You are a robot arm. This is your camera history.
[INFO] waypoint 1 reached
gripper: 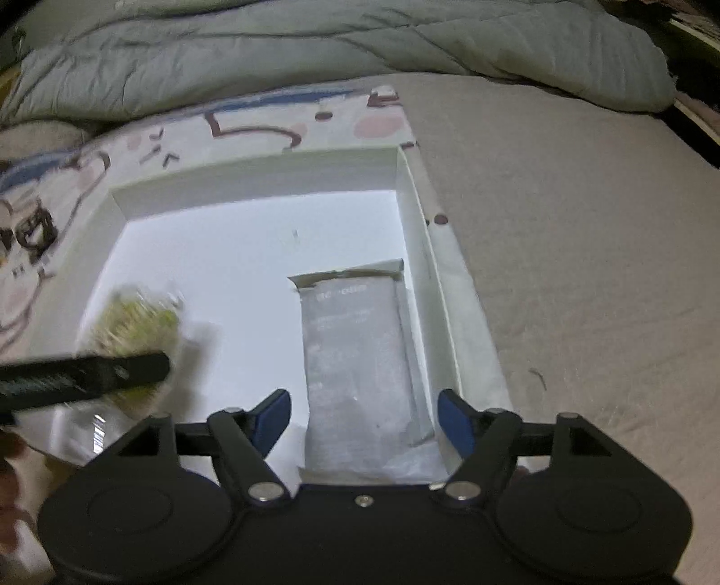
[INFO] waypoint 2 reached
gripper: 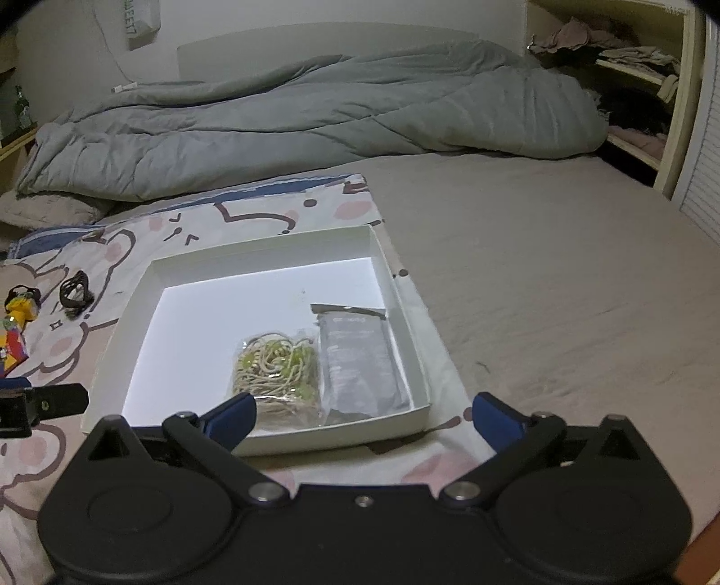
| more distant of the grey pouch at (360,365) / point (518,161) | point (518,161) |
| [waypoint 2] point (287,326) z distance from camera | 36.5 cm |
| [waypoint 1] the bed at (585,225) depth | 30.9 cm |
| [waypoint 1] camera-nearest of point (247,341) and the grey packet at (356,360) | the grey packet at (356,360) |
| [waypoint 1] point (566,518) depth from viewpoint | 4.3 cm |
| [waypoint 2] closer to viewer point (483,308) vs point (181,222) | point (483,308) |
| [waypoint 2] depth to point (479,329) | 37.3 cm |
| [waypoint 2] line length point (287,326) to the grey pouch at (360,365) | 11.1 cm |
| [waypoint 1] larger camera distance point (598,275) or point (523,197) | point (523,197) |
